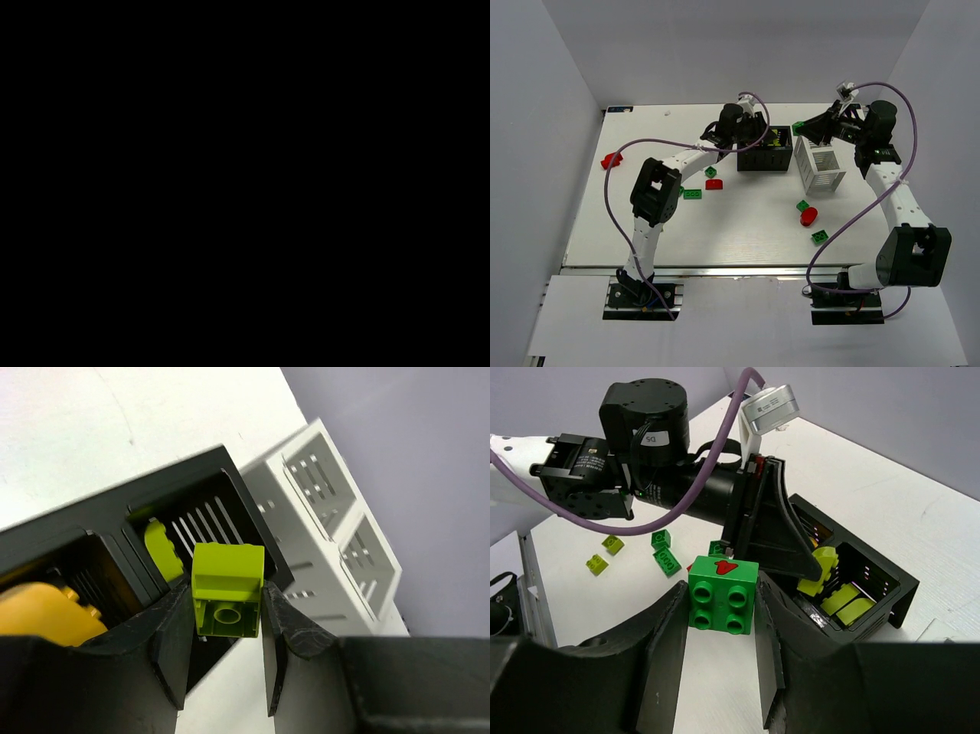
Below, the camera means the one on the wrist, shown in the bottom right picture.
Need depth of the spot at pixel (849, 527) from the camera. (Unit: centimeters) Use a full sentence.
The camera sees the spot at pixel (849, 527) at a depth of 50.5 cm.
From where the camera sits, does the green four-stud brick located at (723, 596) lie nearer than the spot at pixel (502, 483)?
Yes.
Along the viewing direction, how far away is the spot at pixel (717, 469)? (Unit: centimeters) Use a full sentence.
The spot at pixel (717, 469) has a depth from the camera of 28.4 cm.
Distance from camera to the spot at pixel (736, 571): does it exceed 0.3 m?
No.
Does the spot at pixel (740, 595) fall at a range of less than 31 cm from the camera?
Yes.
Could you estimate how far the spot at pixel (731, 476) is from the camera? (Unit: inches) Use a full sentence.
The z-distance from the camera to the spot at pixel (731, 476) is 11.0 in.
